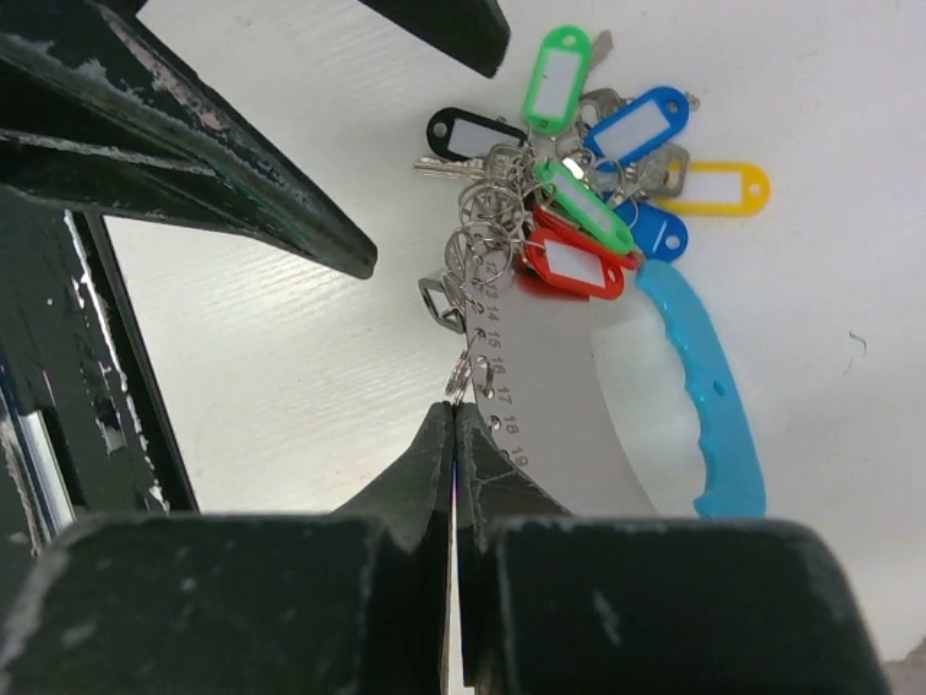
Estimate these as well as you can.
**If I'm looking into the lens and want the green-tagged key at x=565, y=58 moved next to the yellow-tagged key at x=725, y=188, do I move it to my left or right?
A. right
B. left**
B. left

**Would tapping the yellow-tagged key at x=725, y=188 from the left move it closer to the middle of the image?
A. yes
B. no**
B. no

